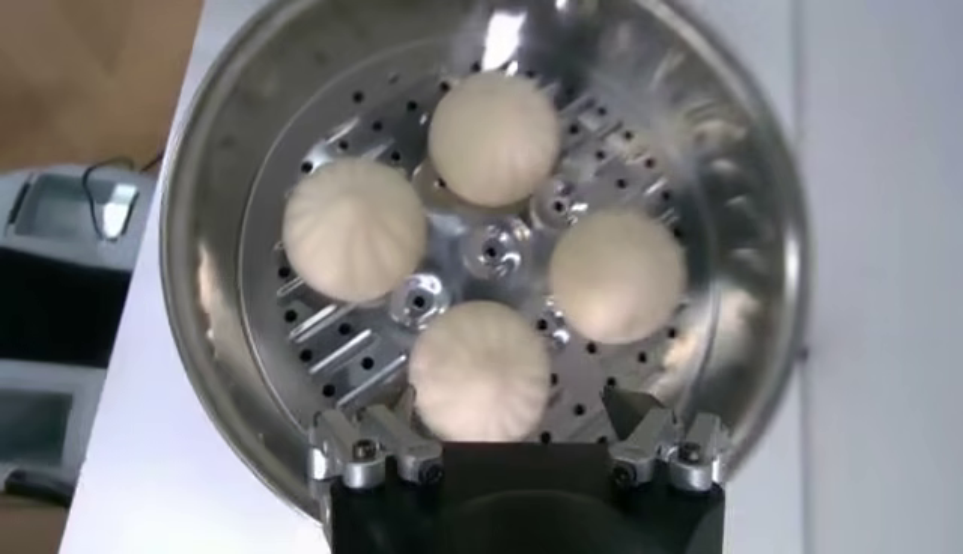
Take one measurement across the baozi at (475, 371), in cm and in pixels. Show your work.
Physical size: about 7.1 cm
Edge pixels: (410, 371), (551, 371)
Apparent size = 551 - 410 = 141 px
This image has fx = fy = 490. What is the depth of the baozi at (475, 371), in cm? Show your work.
Depth = focal length * physical size / apparent size = 490 * 7.1 / 141 = 24.7 cm
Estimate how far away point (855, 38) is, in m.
0.47
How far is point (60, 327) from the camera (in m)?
0.80
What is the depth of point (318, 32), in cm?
25.8
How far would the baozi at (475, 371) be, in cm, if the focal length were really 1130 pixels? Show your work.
Depth = focal length * physical size / apparent size = 1130 * 7.1 / 141 = 56.9 cm
